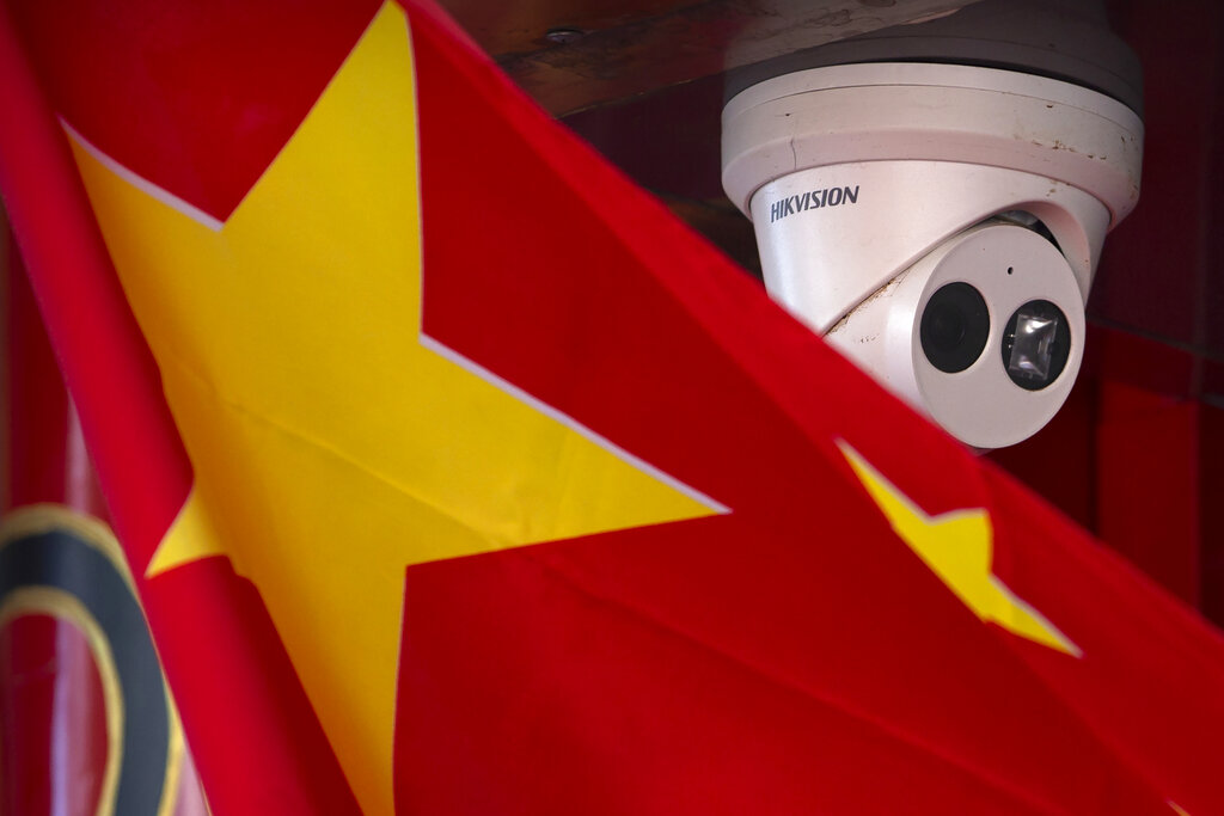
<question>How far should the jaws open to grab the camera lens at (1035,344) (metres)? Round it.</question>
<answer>0.03</answer>
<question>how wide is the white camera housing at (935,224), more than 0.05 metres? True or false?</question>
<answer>true</answer>
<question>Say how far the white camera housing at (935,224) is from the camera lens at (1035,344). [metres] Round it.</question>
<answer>0.05</answer>
